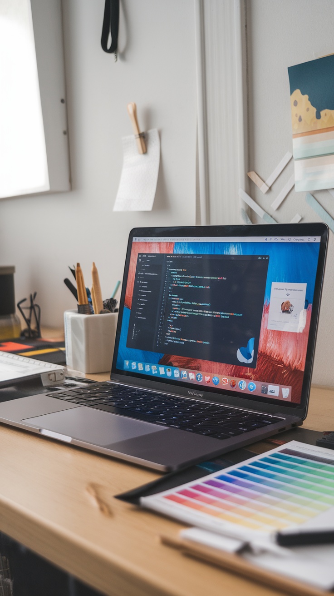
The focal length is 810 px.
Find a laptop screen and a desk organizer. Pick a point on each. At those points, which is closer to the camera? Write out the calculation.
Laptop screen: pixel (220, 310), depth ≈ 99.3 cm
Desk organizer: pixel (90, 341), depth ≈ 116.8 cm
Compare the depths: 99.3 < 116.8
Answer: laptop screen
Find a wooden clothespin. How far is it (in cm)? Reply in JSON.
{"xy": [136, 127], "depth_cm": 127.8}
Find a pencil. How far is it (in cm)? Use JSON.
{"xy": [96, 290], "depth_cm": 120.4}
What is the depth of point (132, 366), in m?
1.067
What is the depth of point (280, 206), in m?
1.108
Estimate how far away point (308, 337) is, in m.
0.917
